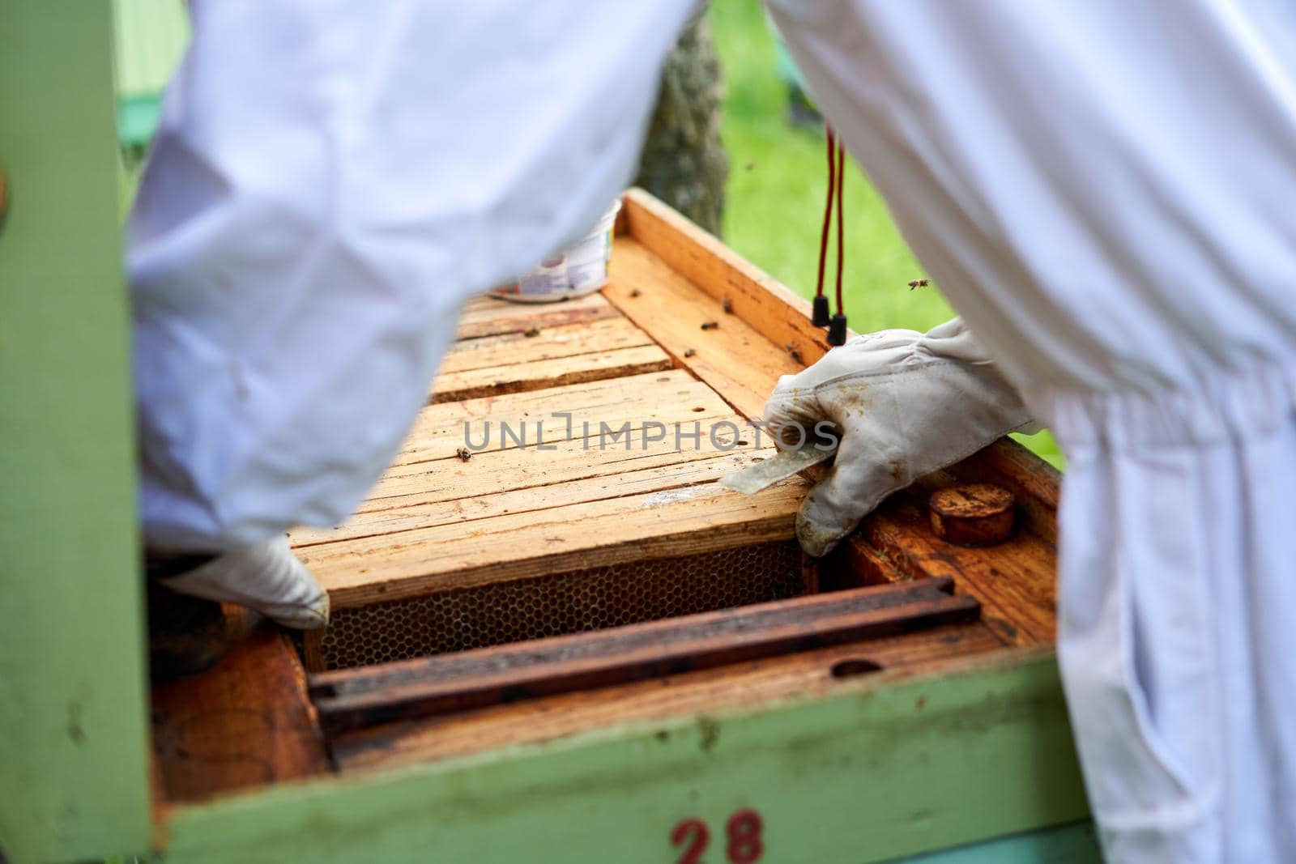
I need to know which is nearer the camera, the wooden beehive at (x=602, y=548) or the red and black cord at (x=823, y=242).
the wooden beehive

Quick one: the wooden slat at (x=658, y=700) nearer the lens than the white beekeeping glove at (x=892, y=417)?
yep

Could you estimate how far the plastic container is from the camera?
2.06 metres

